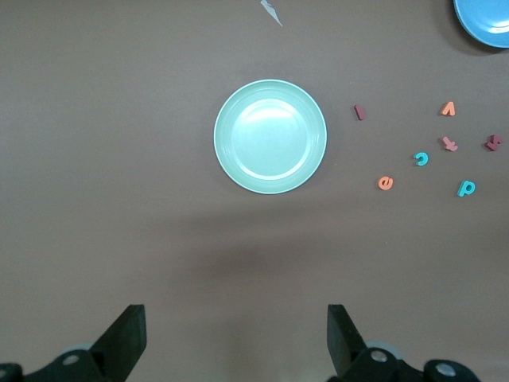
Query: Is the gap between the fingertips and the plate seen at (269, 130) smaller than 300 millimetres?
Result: Nope.
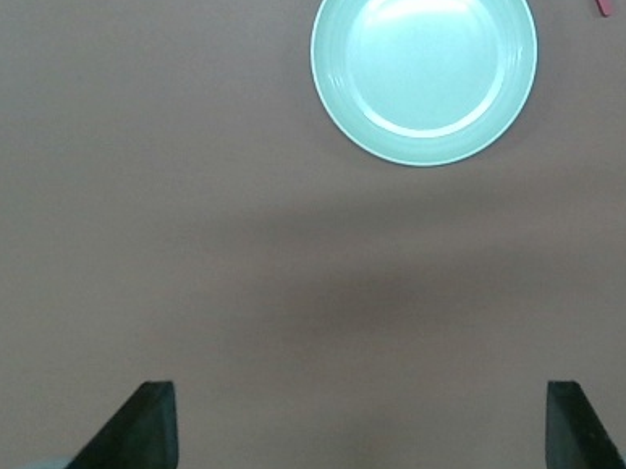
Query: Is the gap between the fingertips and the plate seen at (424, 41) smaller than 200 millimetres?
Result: Nope.
